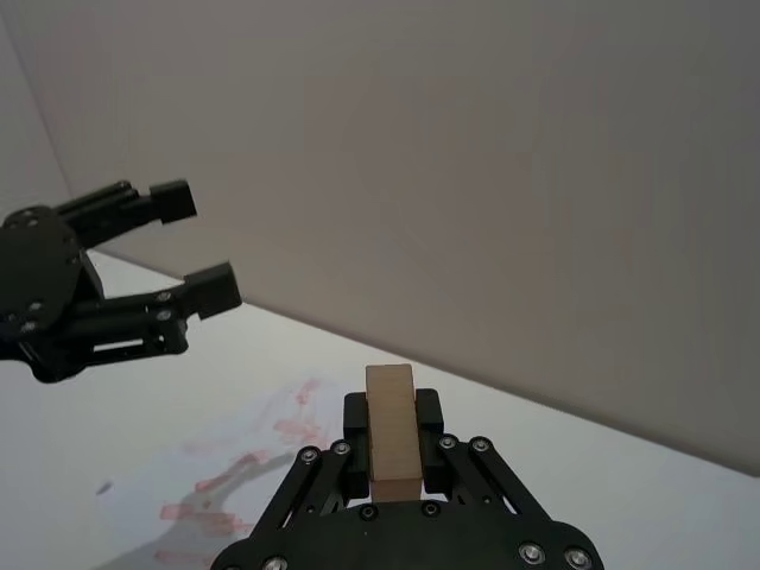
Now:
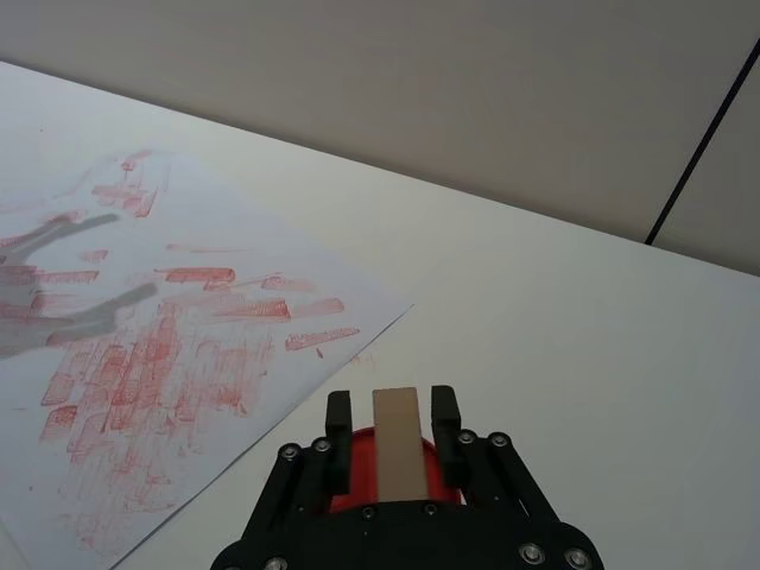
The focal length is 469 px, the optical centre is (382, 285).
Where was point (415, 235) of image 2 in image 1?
[582, 493]
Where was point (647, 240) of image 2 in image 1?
out of view
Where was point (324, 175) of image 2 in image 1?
[478, 412]
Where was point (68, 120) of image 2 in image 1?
[248, 345]
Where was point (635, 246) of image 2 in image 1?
out of view
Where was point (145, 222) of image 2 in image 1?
hidden
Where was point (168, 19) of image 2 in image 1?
[338, 264]
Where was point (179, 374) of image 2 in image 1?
out of view
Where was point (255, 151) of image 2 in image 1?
hidden
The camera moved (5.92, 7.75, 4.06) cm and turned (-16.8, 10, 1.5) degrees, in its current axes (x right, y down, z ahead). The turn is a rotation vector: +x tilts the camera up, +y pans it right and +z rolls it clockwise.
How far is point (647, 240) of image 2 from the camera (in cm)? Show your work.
Same point in image 1: out of view, so can't triangulate
Depth by eye ~ 36.1 cm
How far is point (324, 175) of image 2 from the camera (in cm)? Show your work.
Same point in image 1: (478, 412)
Lens distortion: small
With the camera's turn undone = (478, 412) rotated by (16.8, -10, -1.5) degrees = (394, 269)
Parallax in y = 269 - 175 = 94 px
Pixels from centre = 269 - 285 = -16 px
Depth = (focal length * move down - pixels from centre * move ahead) / parallax = (469 * 7.75 - (-16) * 4.06) / 94 = (3634.75 - (-64.96)) / 94 = 3699.71 / 94 = 39.4 cm
